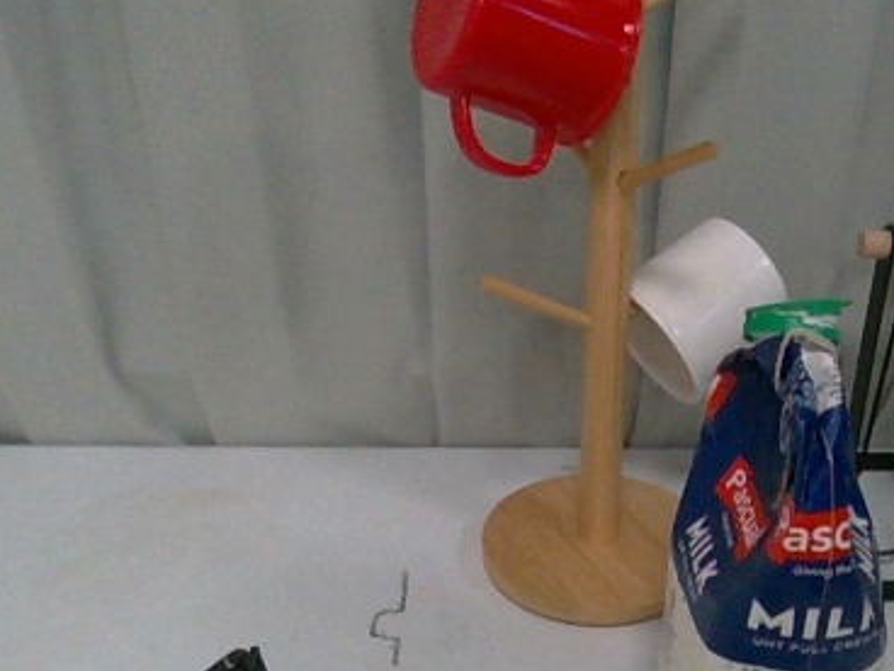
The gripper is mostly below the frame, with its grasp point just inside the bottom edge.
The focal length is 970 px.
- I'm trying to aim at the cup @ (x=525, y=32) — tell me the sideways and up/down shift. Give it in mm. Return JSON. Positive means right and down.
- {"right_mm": -22, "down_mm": -26}
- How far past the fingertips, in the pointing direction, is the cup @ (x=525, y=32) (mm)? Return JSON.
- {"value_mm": 312}
